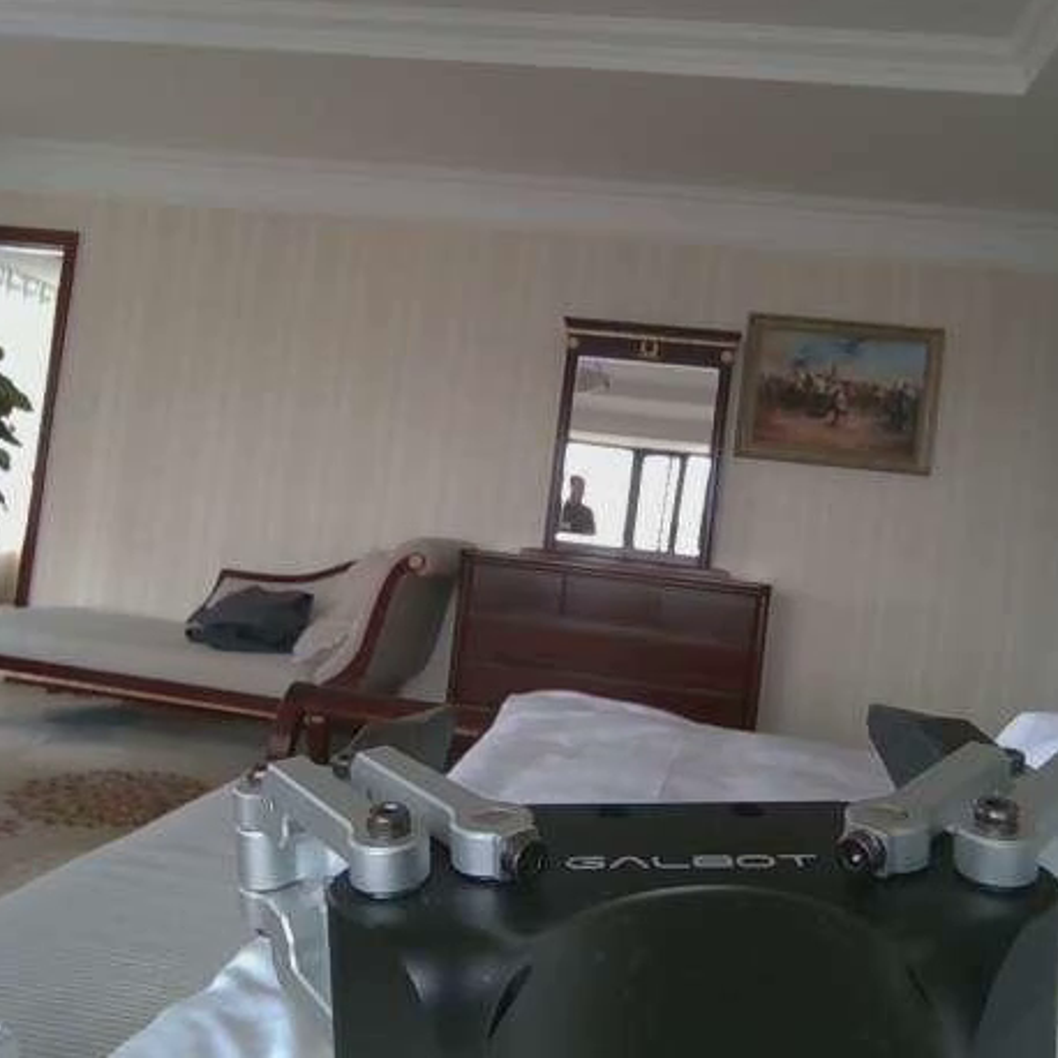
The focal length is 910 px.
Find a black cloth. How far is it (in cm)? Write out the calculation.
Location: (252, 620)
Edges: (193, 615), (308, 621)
Size in pixels = sqrt((308 - 193)**2 + (621 - 615)**2) = 115 px
Real size ~ 44.1 cm
Depth = focal length * real size / size in pixels = 910 * 44.1 / 115 = 349.0 cm
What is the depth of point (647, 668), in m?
3.30
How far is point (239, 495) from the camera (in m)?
3.99
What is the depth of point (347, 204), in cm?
399.5
